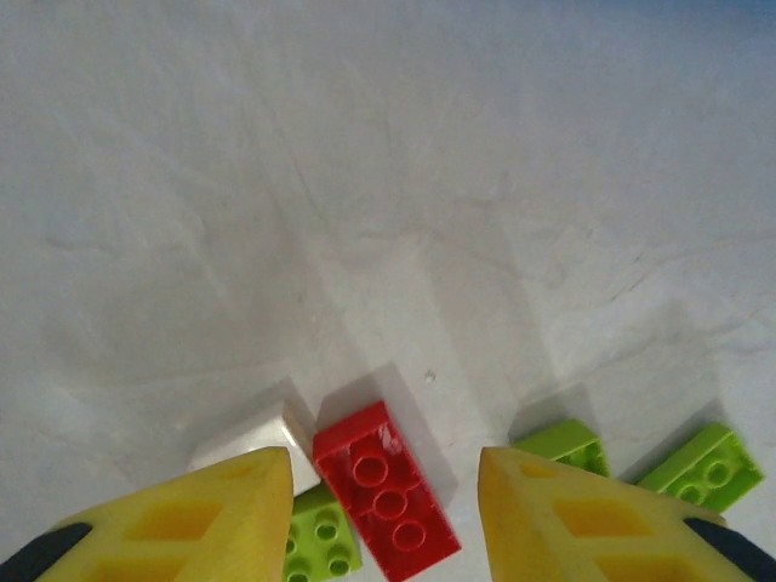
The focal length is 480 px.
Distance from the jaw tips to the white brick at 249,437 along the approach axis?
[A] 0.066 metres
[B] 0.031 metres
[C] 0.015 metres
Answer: A
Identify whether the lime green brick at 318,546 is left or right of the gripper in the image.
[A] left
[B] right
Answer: A
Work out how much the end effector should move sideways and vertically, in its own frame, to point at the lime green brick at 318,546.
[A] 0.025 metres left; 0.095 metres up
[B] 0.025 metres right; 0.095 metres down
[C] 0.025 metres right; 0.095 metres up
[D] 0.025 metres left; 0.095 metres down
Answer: D
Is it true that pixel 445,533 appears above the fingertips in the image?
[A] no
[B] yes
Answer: A
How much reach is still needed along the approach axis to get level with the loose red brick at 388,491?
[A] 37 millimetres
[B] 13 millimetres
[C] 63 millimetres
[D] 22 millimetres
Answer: C
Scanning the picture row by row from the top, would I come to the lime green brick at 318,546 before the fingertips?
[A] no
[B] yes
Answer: A
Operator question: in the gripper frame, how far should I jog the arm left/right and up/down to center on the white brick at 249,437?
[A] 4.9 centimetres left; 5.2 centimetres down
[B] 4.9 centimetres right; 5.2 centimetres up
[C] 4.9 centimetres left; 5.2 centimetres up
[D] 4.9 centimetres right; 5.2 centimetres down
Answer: A
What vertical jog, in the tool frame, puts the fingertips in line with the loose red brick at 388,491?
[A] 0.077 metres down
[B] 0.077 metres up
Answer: A
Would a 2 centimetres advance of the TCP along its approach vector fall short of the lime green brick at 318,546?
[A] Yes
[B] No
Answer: A
